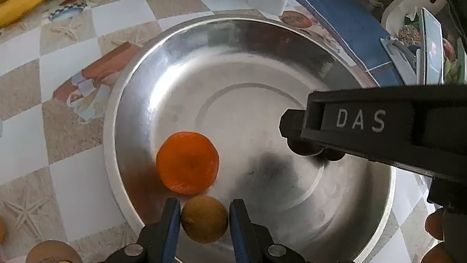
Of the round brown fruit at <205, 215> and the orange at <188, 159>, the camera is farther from the orange.
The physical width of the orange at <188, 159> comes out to thirty-nine millimetres.
